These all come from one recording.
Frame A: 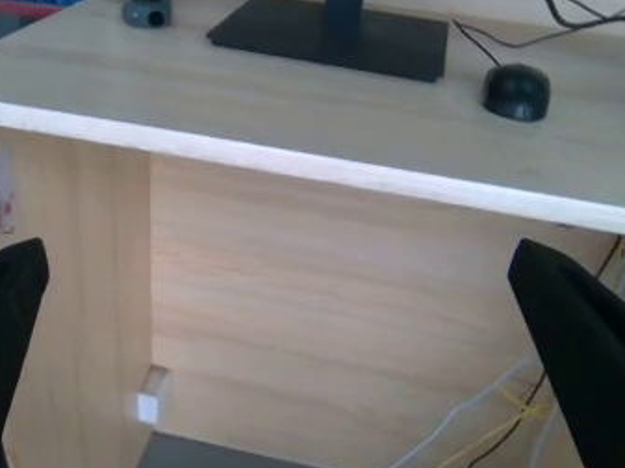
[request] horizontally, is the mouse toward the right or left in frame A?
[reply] right
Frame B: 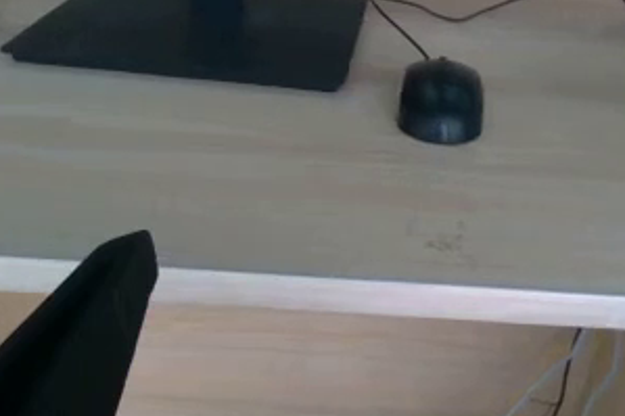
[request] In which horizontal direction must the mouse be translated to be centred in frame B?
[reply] left
